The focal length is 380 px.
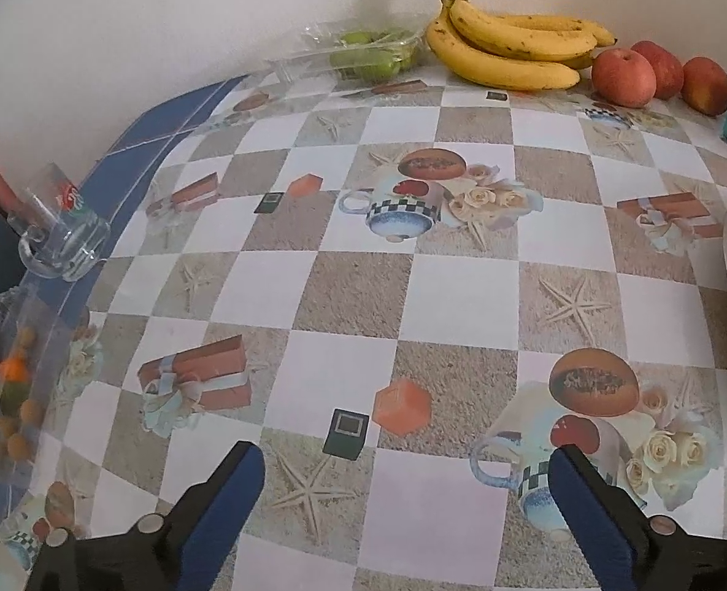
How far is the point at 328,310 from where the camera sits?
23.0 centimetres

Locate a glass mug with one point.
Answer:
(62, 229)

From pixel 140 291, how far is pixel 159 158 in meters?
0.238

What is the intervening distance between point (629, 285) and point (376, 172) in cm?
20.5

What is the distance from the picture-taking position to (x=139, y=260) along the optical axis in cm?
31.1

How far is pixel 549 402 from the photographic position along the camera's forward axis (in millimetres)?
169

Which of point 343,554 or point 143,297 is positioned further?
point 143,297

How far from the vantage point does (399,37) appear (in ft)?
1.218

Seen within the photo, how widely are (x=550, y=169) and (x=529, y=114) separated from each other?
0.084m

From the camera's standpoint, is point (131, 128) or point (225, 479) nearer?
point (225, 479)

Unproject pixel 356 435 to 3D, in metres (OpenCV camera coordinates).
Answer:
(-0.004, 0.071, 0.182)

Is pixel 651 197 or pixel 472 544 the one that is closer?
pixel 472 544

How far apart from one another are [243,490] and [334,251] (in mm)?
186

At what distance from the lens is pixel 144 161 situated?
1.446ft

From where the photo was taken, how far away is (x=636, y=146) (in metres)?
0.258

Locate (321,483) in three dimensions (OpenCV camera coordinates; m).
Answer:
(-0.023, 0.094, 0.173)

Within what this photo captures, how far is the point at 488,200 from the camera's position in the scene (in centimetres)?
25.2

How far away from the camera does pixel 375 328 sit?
216 millimetres
